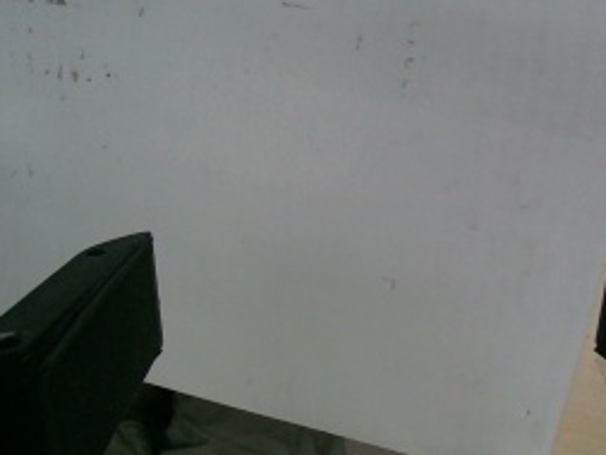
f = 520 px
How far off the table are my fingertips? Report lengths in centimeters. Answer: The tips are 18.9 cm up.
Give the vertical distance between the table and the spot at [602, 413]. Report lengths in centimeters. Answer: It's 0.0 cm up.
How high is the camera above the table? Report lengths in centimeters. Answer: The camera is at 29.7 cm.
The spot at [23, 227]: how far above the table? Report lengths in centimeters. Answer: It's 2.1 cm up.
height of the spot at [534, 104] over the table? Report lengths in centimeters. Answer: It's 1.8 cm up.
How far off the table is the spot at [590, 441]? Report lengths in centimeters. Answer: Its height is 0.0 cm.
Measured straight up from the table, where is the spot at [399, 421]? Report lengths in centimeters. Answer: Its height is 2.1 cm.
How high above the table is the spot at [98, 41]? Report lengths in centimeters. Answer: It's 1.9 cm up.
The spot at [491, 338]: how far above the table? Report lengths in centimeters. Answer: Its height is 1.9 cm.
